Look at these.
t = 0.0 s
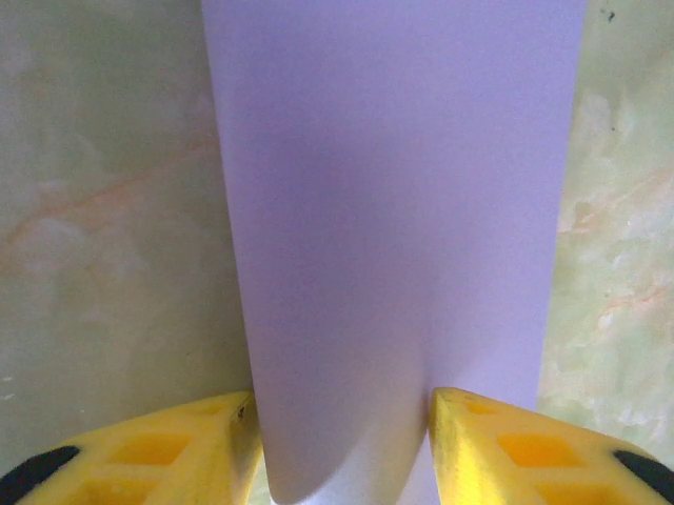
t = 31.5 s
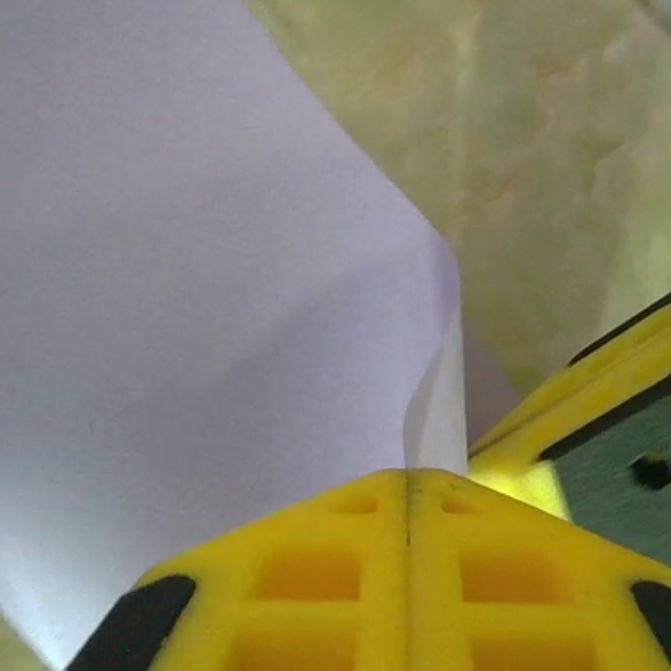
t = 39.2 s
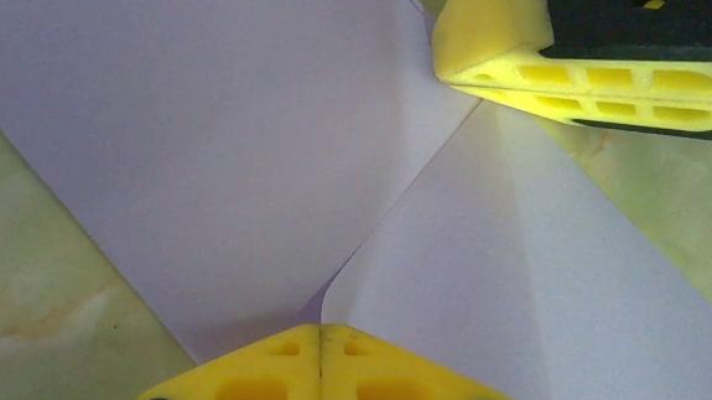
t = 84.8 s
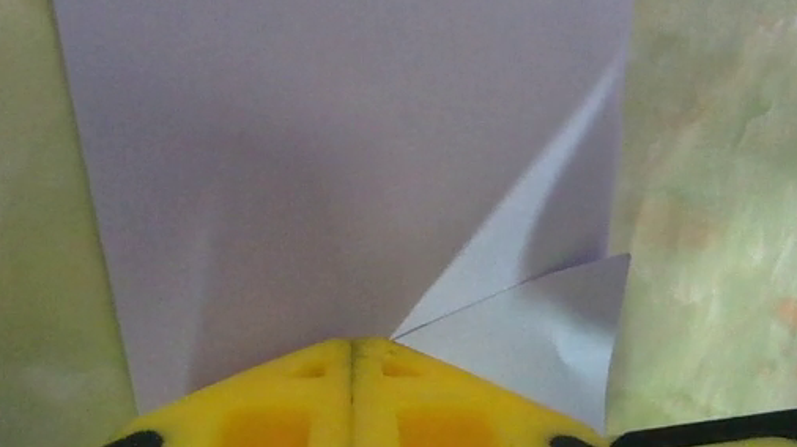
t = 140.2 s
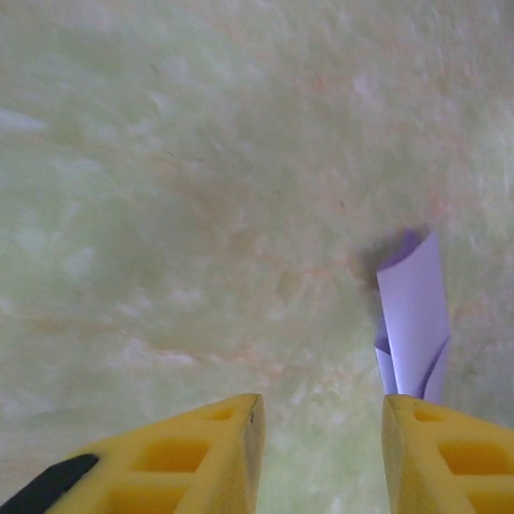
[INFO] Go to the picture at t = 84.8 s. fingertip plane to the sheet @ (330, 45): 11 millimetres
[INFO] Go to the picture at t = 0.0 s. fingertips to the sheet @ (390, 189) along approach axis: 10 millimetres
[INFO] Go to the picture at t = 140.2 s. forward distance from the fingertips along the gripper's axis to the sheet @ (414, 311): 194 millimetres
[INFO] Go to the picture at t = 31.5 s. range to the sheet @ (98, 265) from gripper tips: 65 millimetres
